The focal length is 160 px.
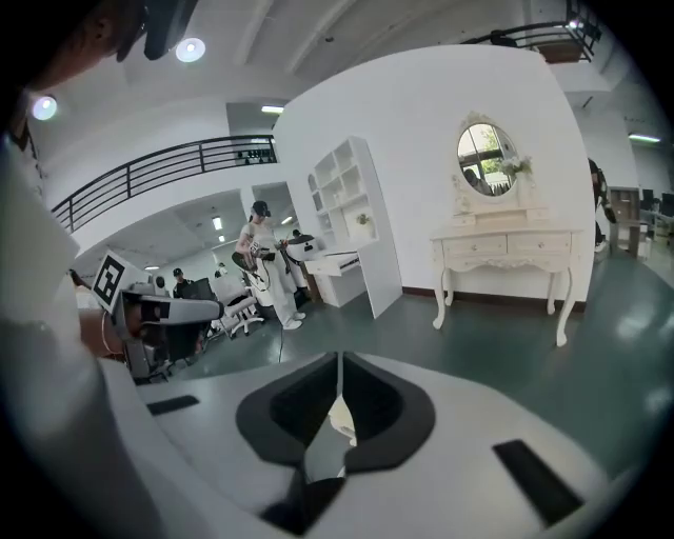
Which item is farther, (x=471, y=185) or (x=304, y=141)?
(x=304, y=141)

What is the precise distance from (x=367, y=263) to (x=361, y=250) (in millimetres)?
144

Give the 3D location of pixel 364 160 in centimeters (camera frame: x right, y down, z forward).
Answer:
(25.4, -119.9, 146.4)

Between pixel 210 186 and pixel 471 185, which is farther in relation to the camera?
pixel 210 186

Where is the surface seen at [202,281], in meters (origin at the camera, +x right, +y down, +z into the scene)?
(-2.153, 0.114, 2.036)

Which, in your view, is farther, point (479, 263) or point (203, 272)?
point (203, 272)

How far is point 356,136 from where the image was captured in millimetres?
1511

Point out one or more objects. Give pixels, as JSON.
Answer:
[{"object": "table", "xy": [506, 254]}]

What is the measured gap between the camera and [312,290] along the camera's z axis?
2.354 meters

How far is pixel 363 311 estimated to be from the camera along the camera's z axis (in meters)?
1.817

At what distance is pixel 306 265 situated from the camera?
174.1cm

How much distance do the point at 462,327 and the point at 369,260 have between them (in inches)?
39.87

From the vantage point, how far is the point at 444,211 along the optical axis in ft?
3.975

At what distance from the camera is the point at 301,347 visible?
1.463 m

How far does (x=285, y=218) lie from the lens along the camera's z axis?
511.9 centimetres

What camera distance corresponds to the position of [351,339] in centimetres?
140.1

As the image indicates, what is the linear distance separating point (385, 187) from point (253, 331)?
99.94 inches

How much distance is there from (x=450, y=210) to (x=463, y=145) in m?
0.545
